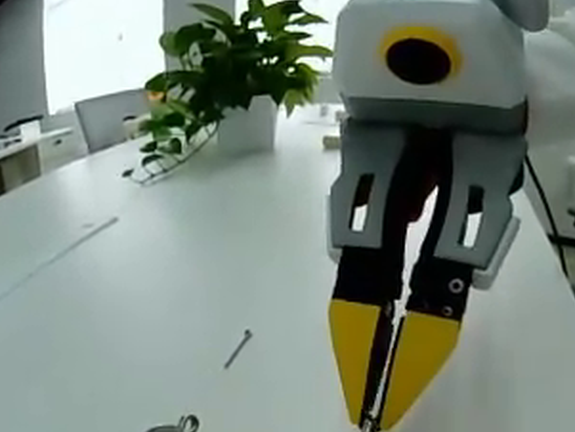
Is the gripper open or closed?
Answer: The gripper is nearly closed, with its fingertips close together.
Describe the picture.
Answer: A grey robot gripper with yellow fingertips points down over a white table with a small metal pin-like object on it, and a leafy green plant in a white pot stands behind.
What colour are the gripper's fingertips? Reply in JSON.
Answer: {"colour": "yellow"}
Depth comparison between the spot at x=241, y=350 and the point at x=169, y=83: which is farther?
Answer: It's the point at x=169, y=83.
